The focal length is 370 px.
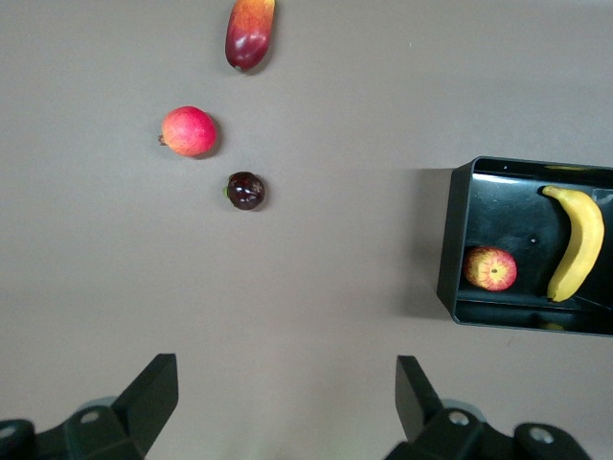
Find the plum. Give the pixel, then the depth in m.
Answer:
[246,190], 0.570 m

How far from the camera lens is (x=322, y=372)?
2.151 ft

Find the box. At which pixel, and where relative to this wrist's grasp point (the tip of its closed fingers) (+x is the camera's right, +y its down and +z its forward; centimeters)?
[450, 260], offset (22.5, -2.3, 39.9)

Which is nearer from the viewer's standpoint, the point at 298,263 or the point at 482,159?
the point at 482,159

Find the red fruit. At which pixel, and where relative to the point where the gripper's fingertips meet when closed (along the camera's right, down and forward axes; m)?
[189,130], offset (-0.169, -0.216, 0.387)

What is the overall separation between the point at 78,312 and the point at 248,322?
0.305m

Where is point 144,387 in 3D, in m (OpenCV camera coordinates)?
(-0.055, 0.051, 0.122)

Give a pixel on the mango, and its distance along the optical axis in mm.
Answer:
[250, 33], 541 mm

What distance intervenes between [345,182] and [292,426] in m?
0.448

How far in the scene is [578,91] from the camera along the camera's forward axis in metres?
0.592

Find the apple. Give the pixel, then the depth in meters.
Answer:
(490,269), 0.563 meters

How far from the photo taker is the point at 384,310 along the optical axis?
2.098ft

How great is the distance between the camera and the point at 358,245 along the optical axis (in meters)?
0.627

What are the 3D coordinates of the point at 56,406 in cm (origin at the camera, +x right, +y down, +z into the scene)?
(-46.4, 31.7, 67.5)

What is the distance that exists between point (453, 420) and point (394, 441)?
66.1 centimetres

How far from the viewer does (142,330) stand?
65.4cm

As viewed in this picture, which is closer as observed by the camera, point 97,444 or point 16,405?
point 97,444

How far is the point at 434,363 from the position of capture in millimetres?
649

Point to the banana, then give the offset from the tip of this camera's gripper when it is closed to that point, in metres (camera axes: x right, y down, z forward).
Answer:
[577,241], offset (0.433, -0.051, 0.417)

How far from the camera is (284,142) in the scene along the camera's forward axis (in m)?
0.610

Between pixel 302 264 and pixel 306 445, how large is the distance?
0.335 meters

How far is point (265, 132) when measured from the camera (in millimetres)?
609
